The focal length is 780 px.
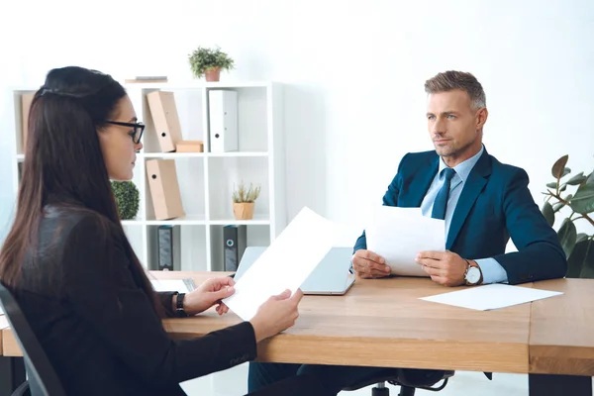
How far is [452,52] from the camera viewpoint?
4.33m

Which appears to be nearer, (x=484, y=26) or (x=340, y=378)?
(x=340, y=378)

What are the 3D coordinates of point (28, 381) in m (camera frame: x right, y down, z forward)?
(-0.55, 0.37, 1.60)

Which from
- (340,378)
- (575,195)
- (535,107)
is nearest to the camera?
(340,378)

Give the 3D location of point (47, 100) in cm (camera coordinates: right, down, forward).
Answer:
(-47, -18, 149)

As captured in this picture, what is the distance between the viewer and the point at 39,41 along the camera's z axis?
15.7ft

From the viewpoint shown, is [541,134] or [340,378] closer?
[340,378]

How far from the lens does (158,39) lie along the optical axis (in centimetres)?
467

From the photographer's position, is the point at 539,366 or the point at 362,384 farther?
the point at 362,384

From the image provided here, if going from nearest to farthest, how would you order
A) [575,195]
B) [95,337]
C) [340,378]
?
[95,337] → [340,378] → [575,195]

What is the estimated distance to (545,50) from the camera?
13.9ft

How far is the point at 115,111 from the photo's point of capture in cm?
155

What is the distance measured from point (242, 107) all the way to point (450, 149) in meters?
2.22

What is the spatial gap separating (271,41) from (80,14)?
3.92ft

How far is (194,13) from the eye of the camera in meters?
4.62

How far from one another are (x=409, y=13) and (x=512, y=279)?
8.39 feet

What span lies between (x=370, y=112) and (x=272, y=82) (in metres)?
0.59

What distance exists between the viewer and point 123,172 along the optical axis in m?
1.60

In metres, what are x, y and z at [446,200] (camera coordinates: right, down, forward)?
(0.50, 0.01, 2.64)

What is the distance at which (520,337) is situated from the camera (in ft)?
5.19

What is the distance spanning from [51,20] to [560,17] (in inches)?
117

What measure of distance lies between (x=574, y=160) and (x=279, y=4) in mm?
1861

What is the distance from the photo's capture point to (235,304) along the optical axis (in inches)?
71.1
